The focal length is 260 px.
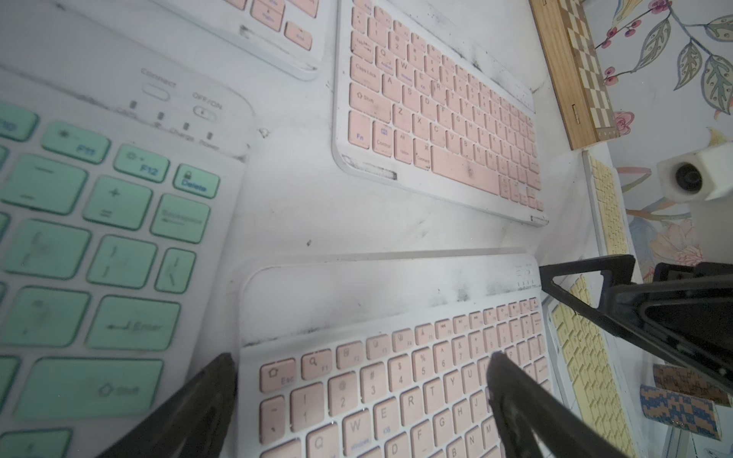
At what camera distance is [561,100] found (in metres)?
0.347

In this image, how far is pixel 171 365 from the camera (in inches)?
3.38

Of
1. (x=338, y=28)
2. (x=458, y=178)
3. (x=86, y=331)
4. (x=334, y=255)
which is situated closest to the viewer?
(x=86, y=331)

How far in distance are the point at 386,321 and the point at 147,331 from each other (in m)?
0.098

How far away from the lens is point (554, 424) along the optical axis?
0.064 meters

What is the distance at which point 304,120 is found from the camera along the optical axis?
0.129 meters

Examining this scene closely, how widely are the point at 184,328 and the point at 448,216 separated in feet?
0.514

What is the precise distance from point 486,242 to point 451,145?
0.248 feet

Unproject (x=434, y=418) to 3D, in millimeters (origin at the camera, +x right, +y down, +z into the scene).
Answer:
(39, 100, 140)

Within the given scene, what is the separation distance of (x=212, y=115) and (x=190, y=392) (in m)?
0.092

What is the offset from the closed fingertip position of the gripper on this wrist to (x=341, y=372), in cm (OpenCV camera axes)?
(-1.0, 1.3, 2.1)

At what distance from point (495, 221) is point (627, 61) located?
1.809 feet

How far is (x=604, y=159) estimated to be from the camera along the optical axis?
1.419ft

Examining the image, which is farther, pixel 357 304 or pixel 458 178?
pixel 458 178

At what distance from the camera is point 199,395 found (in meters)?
0.075

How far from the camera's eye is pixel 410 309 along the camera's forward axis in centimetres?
14.7

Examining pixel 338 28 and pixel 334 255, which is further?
pixel 338 28

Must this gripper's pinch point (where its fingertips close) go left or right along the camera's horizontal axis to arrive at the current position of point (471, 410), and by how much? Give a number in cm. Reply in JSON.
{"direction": "right", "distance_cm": 6.6}

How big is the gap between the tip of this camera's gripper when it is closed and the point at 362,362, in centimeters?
3.0

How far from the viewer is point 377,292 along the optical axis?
0.137 meters

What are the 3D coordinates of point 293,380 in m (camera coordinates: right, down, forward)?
(-0.029, 0.061, 0.106)

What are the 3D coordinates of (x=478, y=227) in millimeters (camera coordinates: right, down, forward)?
(89, 3, 198)

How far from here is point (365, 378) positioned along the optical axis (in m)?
0.122

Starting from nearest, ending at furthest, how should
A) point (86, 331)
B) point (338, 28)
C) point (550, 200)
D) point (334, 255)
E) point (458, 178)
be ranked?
point (86, 331), point (334, 255), point (338, 28), point (458, 178), point (550, 200)

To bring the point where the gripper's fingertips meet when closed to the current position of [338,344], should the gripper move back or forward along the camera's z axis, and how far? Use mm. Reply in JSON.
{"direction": "forward", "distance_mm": 24}

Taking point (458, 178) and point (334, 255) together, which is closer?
point (334, 255)
